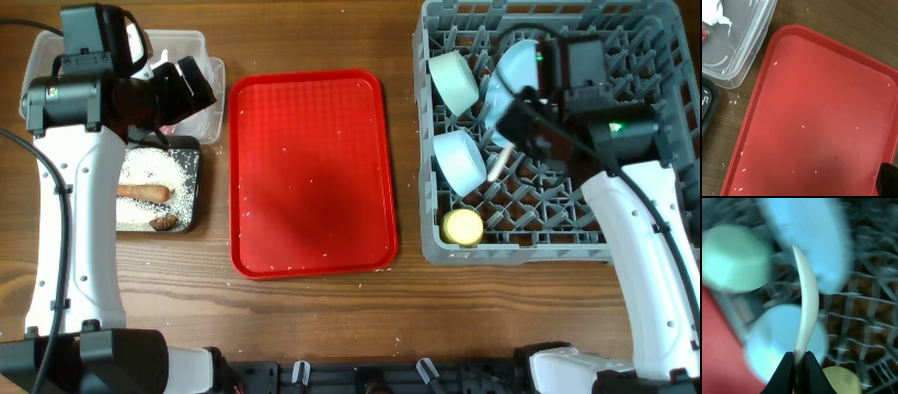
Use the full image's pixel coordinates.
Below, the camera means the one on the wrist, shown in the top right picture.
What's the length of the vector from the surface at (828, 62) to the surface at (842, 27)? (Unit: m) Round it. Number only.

0.07

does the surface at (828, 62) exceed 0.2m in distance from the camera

Yes.

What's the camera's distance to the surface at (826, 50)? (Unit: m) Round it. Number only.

0.38

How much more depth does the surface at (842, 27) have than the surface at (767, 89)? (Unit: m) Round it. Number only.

0.06

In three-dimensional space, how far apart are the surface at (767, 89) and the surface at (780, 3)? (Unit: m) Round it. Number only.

0.15

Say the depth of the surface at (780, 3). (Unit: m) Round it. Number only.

0.35

